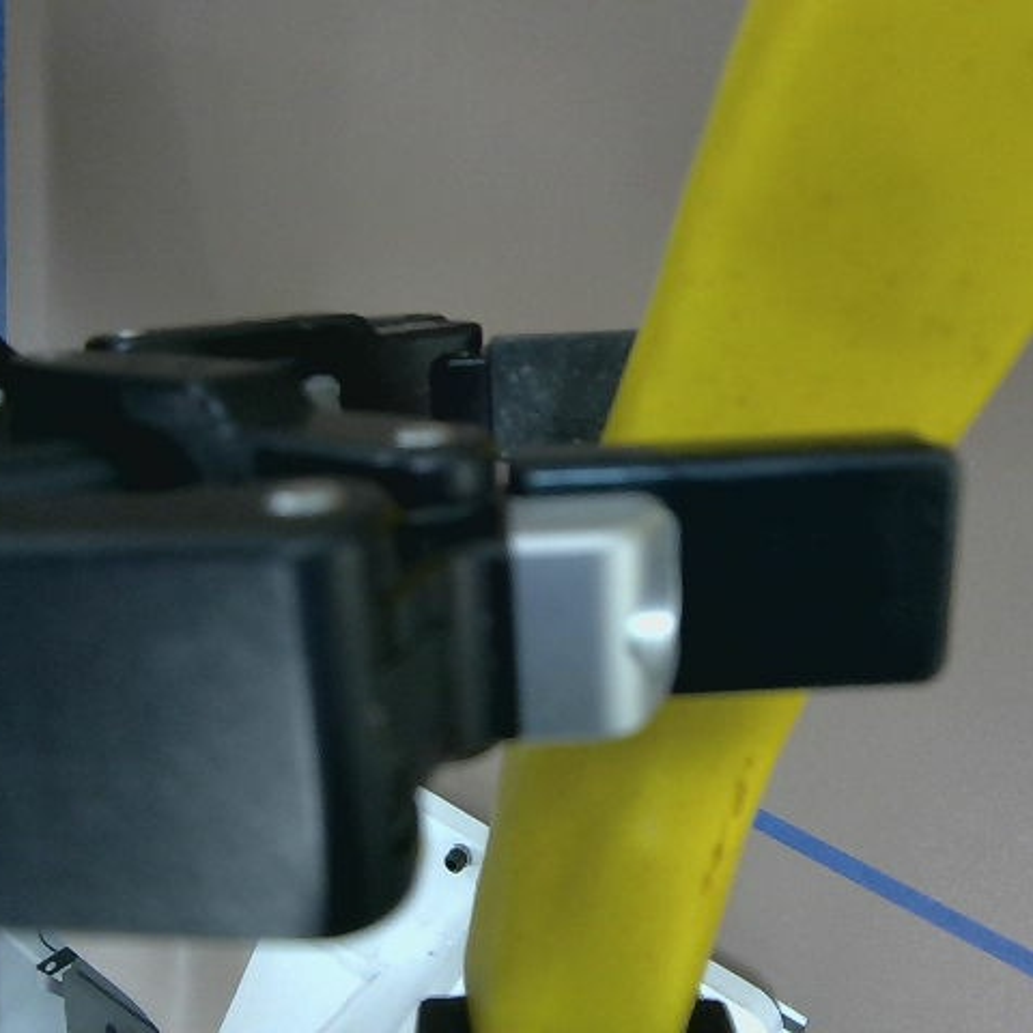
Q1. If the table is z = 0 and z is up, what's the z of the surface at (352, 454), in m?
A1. It's 0.281 m up.

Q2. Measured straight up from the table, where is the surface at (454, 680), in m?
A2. Its height is 0.287 m.

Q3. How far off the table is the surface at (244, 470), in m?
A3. It's 0.282 m up.

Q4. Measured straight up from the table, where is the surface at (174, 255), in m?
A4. It's 0.000 m up.

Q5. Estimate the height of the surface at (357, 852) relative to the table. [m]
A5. It's 0.302 m up.

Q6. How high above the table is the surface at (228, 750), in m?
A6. It's 0.306 m up.

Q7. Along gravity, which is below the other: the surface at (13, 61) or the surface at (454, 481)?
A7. It's the surface at (13, 61).

